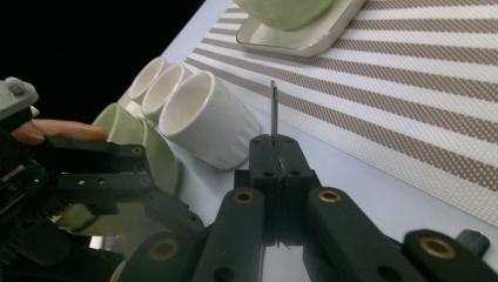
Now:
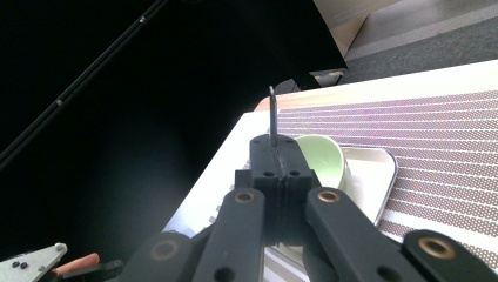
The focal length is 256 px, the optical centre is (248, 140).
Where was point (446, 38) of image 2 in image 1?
out of view
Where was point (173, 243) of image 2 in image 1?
on the gripper
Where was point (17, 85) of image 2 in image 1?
out of view
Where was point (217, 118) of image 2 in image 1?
out of view
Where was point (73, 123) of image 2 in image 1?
out of view
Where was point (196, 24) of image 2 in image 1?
out of view
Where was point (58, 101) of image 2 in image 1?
out of view
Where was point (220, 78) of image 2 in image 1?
out of view
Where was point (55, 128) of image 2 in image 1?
out of view
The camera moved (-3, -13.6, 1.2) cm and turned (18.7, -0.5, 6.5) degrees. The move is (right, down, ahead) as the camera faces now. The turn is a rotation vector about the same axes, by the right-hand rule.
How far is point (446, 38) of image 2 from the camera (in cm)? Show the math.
Same point in image 1: out of view, so can't triangulate
Depth by eye ≈ 125.9 cm
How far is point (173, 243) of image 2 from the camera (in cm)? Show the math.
Same point in image 1: it moves with the camera, so can't triangulate
Depth by eye ≈ 5.5 cm
